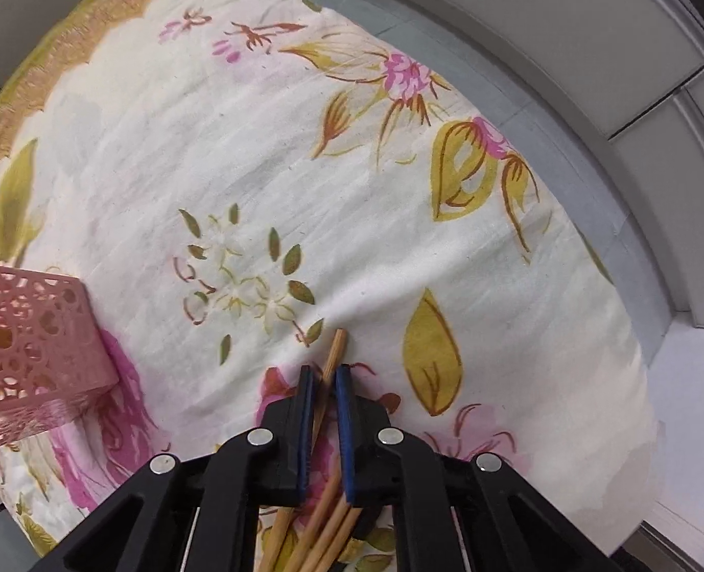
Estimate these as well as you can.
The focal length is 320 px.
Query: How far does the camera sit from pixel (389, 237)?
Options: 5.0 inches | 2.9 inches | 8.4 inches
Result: 5.0 inches
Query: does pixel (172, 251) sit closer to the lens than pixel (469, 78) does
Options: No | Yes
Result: Yes
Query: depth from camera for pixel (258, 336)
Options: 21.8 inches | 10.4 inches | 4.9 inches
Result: 4.9 inches
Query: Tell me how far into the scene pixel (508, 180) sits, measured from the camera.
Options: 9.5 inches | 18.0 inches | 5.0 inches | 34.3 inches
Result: 5.0 inches
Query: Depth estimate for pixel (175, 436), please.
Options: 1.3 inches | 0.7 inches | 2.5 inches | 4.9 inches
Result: 4.9 inches
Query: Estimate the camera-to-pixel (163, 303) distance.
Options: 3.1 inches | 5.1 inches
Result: 5.1 inches
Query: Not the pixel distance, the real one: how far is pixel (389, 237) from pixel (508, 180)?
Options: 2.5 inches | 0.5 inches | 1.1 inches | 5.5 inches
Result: 2.5 inches
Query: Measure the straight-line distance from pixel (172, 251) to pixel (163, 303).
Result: 1.0 inches
